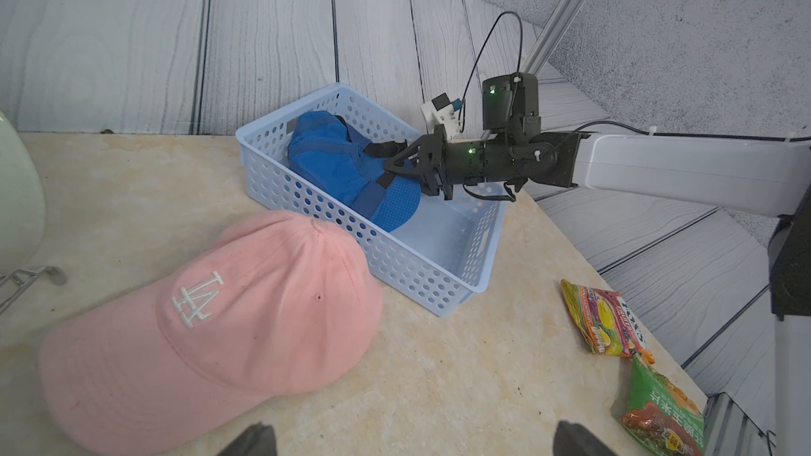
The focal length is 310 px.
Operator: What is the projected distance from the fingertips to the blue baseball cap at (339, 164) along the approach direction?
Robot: Approximately 0.372 meters.
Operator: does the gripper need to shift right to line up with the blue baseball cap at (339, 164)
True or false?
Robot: false
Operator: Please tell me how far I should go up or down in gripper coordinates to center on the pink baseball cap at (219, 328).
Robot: 0.059 meters down.
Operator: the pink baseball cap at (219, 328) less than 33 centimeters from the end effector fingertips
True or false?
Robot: true
